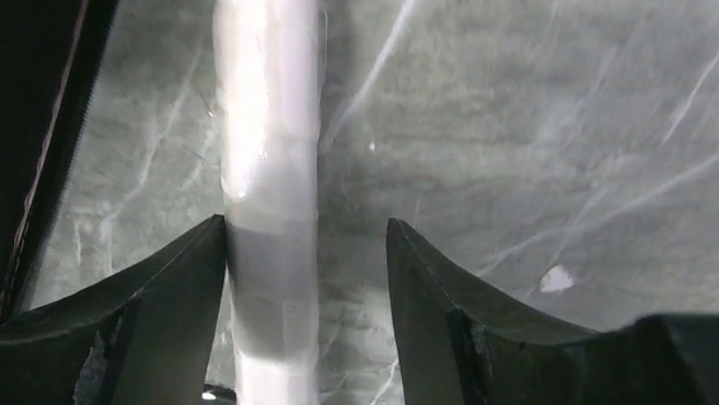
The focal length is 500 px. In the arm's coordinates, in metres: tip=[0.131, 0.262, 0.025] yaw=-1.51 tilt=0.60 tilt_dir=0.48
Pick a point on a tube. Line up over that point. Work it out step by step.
Tube: pixel (266, 12)
Where the gripper would land: (305, 229)
Gap right in the picture ≈ -0.004 m
Gap up in the picture ≈ 0.062 m
Picture right, in the arm's axes = (cos(yaw), sin(yaw)) = (cos(-1.51), sin(-1.51)) = (0.061, -0.998)
Picture up, in the arm's axes = (-sin(yaw), cos(yaw)) = (0.998, 0.061)
Move = gap right × picture right + gap up × picture up = -0.004 × (0.061, -0.998) + 0.062 × (0.998, 0.061) = (0.062, 0.008) m
New position = tip + move = (0.131, 0.262) + (0.062, 0.008) = (0.193, 0.270) m
Length of the move = √(0.062² + 0.008²) = 0.063 m
Already lined up (within 0.02 m)? 0.063 ≥ 0.02, so no
